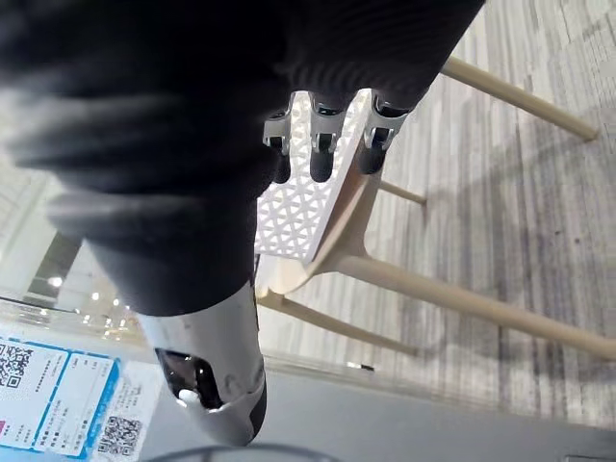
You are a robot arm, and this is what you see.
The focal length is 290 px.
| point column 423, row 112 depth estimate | 105.8 centimetres. |
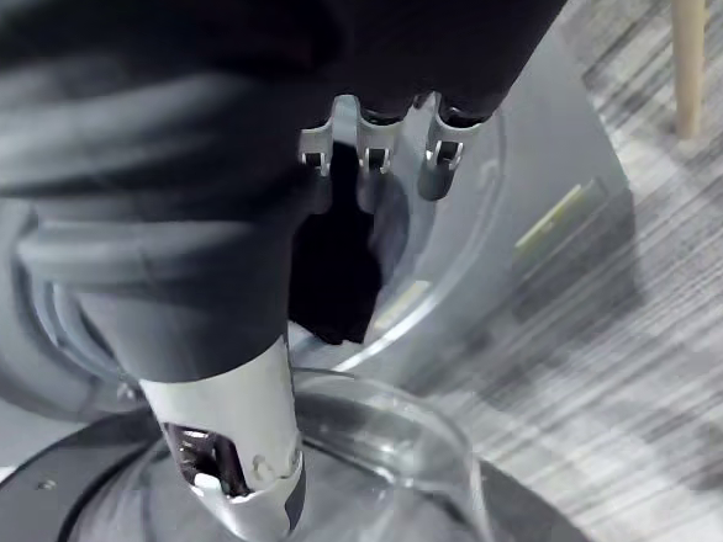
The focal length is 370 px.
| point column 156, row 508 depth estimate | 16.5 centimetres. |
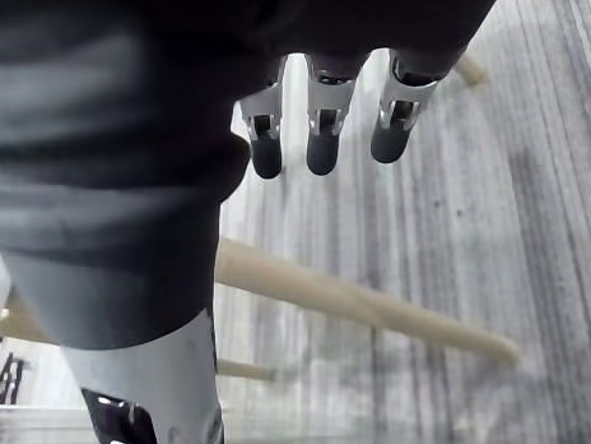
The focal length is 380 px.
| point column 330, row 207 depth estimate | 70.4 centimetres. |
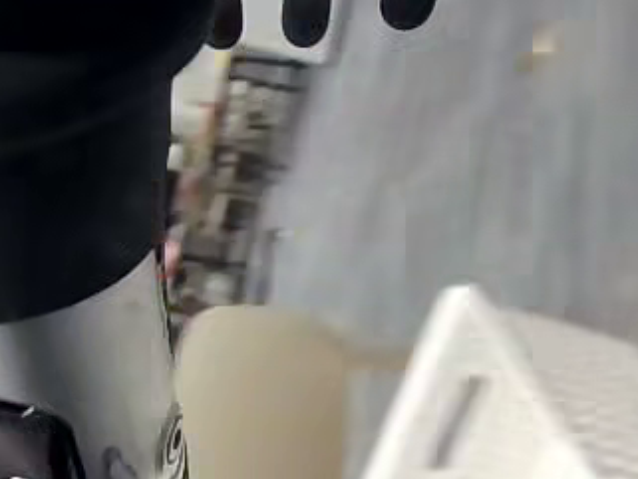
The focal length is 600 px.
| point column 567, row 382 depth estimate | 41.1 centimetres. |
